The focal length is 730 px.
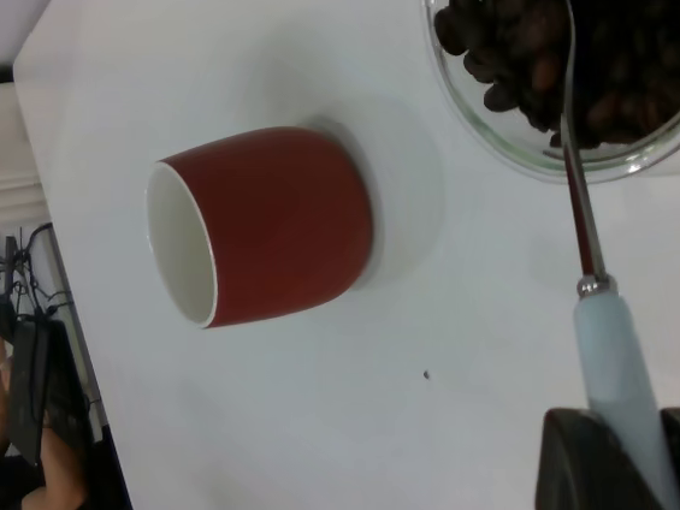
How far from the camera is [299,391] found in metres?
0.470

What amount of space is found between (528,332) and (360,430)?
0.158 m

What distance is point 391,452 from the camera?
397mm

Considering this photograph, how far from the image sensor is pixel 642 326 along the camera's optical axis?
0.818ft

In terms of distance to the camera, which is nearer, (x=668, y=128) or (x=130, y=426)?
(x=668, y=128)

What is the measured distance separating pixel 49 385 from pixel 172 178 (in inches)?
44.29

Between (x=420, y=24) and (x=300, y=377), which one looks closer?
(x=420, y=24)

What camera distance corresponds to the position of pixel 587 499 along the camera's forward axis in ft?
0.312

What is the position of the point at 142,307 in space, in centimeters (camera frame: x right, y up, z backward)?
(-18.7, -5.0, -69.2)

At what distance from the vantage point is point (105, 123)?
0.640 metres

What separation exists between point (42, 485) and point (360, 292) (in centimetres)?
182.3

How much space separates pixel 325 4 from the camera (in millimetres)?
345

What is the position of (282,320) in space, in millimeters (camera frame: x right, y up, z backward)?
(-37, -42, -463)

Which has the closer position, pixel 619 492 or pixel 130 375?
pixel 619 492

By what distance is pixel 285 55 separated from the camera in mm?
382

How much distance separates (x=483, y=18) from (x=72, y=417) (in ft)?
4.408

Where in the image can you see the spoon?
[581,209]

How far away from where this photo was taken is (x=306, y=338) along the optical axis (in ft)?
1.455

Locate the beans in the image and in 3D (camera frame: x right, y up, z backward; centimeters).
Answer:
[581, 41], at (5.1, 4.5, -15.8)
